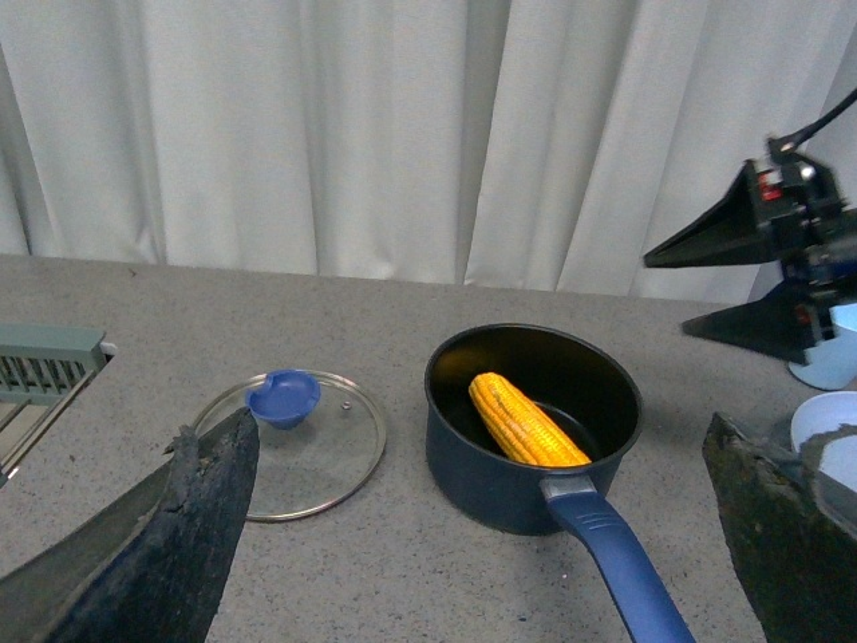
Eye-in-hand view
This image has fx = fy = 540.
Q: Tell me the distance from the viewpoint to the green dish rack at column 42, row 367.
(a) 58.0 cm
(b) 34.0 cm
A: a
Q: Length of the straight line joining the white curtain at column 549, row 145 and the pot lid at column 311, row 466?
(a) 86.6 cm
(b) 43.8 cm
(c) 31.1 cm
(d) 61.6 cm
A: b
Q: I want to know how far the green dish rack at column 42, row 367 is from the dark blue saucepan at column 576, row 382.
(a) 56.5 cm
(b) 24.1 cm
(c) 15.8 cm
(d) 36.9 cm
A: a
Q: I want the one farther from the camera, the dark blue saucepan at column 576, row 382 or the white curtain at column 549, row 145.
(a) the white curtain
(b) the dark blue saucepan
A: a
